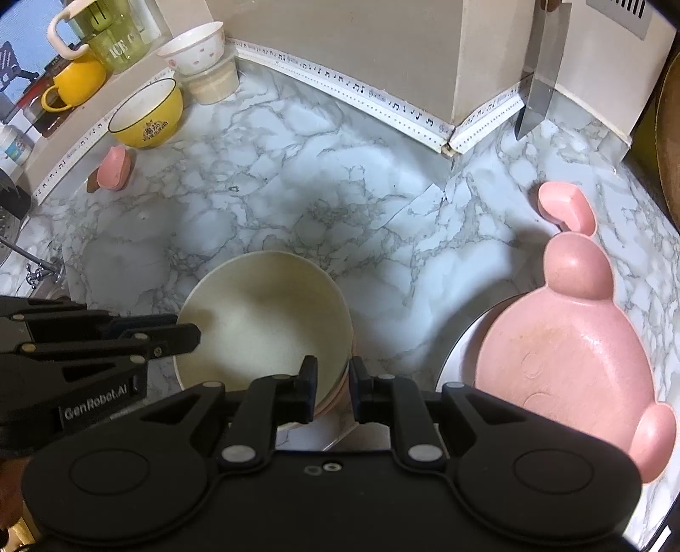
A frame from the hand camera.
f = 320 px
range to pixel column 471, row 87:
220 mm
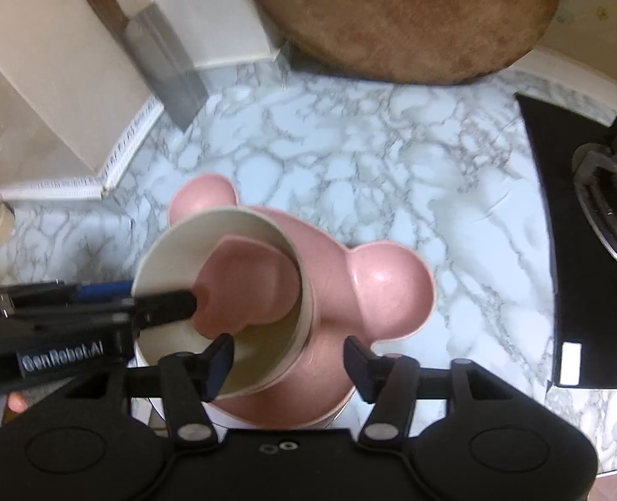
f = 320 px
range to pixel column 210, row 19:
345 mm
